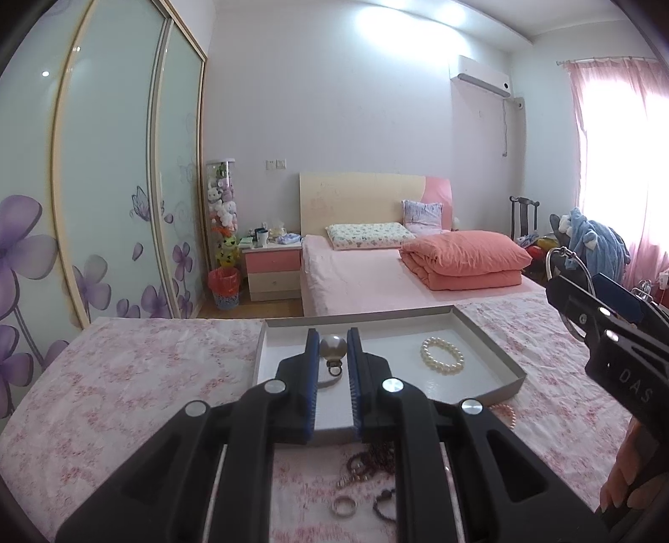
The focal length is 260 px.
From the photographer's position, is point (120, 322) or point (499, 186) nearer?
point (120, 322)

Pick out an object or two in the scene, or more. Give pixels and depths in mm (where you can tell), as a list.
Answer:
- floral cloth [144,365]: 294 mm
- pearl pendant [333,347]: 118 mm
- small ring [343,505]

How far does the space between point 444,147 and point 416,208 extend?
77.8cm

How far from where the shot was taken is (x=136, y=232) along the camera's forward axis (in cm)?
104.8

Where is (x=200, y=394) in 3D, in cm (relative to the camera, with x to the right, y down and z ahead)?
(-16.6, 15.3, 26.4)

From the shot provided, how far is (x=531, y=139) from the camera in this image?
6.871ft

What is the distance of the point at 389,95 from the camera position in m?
1.98

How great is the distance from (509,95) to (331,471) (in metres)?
3.54

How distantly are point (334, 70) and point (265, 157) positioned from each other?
1.04m

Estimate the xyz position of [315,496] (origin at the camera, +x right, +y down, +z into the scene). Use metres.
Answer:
(-0.016, 0.193, 0.159)

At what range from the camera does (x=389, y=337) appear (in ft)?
1.28

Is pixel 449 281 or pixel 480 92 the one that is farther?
pixel 480 92

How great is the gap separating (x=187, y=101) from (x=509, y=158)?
11.034 ft

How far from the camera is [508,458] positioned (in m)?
0.04

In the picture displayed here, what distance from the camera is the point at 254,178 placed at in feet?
6.77

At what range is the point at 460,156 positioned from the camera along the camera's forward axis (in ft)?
7.51

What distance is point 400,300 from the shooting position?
117.6cm

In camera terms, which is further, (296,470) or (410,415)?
(296,470)
